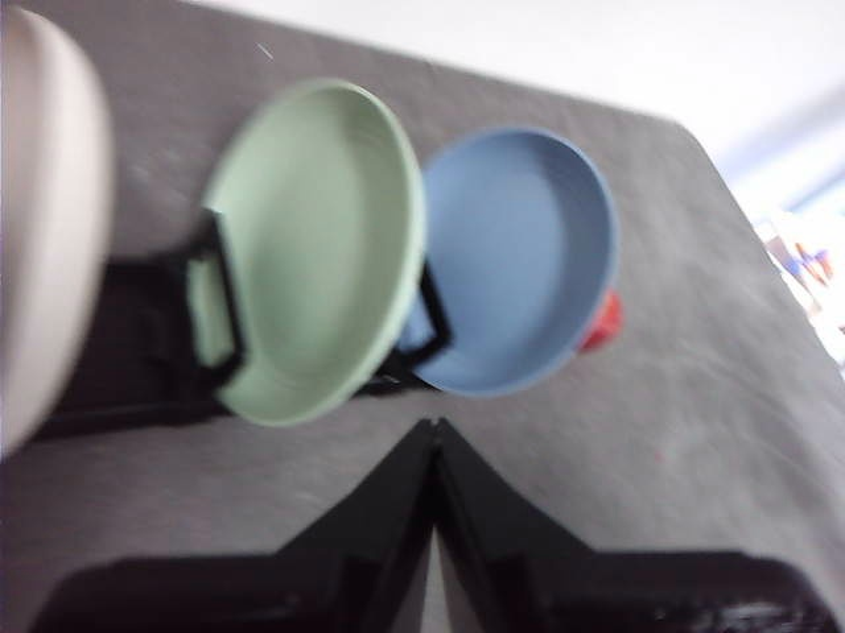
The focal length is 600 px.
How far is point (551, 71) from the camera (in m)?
0.84
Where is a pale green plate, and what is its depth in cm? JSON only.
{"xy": [318, 243], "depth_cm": 36.1}
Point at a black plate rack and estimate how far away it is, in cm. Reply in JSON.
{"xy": [147, 331], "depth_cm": 38.3}
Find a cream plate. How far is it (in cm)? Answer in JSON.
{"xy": [40, 224], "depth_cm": 19.4}
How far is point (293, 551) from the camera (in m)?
0.08
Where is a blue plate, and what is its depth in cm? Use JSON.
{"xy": [515, 257], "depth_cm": 45.1}
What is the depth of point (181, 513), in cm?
35.0
